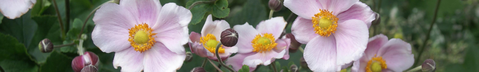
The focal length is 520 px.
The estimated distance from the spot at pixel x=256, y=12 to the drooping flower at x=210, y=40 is 130 mm.
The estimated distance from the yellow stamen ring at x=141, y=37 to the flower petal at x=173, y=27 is 27 mm.
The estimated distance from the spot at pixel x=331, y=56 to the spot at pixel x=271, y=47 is 46 mm.
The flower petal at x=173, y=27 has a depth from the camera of 339 mm.
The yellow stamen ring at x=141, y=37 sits 351 mm from the camera.
